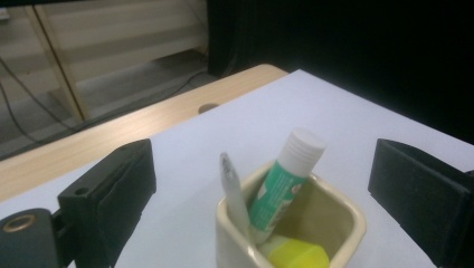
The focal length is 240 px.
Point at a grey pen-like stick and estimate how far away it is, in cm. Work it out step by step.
Location: (235, 193)
Endpoints: (225, 200), (243, 196)
Apparent span = sqrt((243 - 225)**2 + (200 - 196)**2) = 18 px
Real span ~ 1.2 cm
Distance = focal length * real span / apparent span = 240 * 1.2 / 18 = 16.0 cm
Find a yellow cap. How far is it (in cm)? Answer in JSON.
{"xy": [299, 252], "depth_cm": 13.6}
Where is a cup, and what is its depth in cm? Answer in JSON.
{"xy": [340, 216], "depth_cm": 17.3}
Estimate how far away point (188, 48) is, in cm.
169.0
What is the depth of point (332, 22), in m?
0.98
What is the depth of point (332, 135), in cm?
39.2
